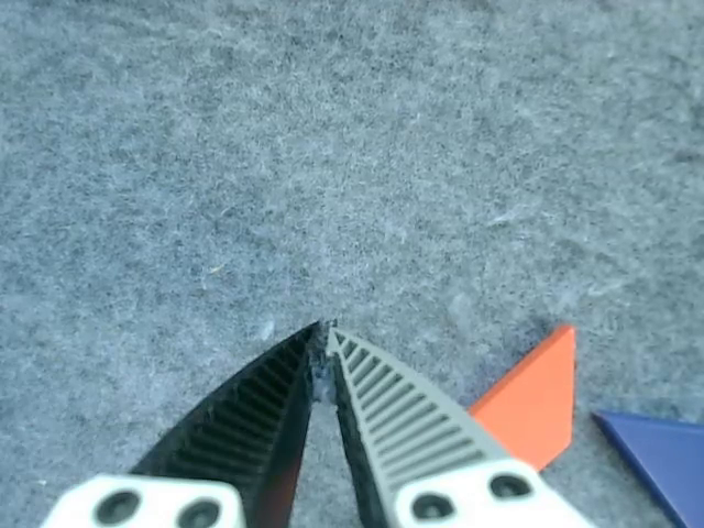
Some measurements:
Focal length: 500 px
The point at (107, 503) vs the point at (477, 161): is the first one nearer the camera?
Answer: yes
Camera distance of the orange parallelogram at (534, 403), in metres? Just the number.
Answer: 0.146
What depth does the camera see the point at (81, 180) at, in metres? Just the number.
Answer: 0.159
